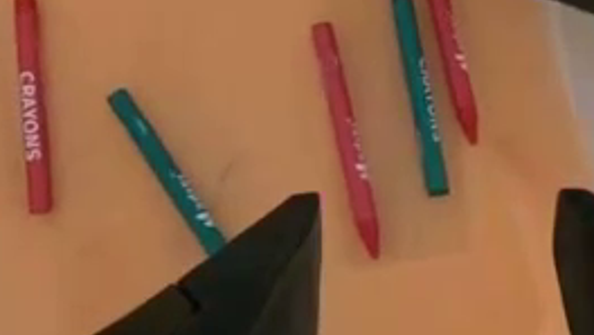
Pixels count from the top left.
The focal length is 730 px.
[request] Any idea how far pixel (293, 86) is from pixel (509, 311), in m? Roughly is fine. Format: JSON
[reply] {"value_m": 0.11}
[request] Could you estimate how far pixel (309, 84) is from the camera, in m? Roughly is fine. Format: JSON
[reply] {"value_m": 0.27}
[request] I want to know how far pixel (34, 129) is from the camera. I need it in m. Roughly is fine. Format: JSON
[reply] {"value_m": 0.27}
